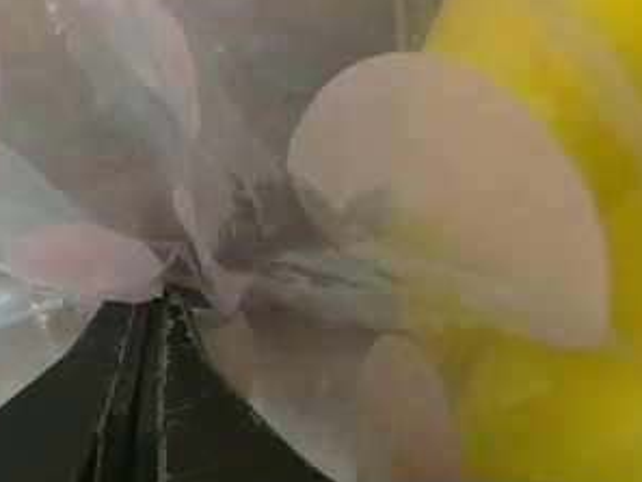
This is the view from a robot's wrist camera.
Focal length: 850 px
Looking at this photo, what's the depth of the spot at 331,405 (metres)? Its depth is about 0.139 metres.
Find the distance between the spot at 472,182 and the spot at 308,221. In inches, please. I get 1.1 inches.
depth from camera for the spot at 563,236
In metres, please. Estimated at 0.109 metres.
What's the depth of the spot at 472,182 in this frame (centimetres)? I'd estimate 11.2 centimetres.
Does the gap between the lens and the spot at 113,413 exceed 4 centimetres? Yes
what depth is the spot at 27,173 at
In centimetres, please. Depth: 13.6 centimetres.
